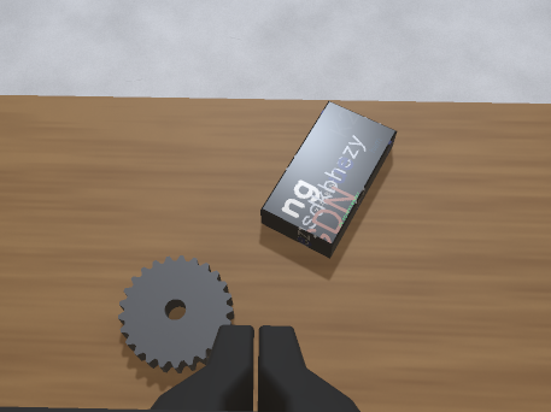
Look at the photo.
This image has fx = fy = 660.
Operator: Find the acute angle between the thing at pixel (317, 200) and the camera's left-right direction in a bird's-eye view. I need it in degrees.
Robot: ~61 deg
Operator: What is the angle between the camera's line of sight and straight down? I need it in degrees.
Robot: ~25 deg
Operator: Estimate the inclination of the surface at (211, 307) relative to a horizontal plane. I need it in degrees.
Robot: ~0 deg
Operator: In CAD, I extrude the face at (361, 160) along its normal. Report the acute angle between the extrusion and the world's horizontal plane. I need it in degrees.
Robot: ~90 deg
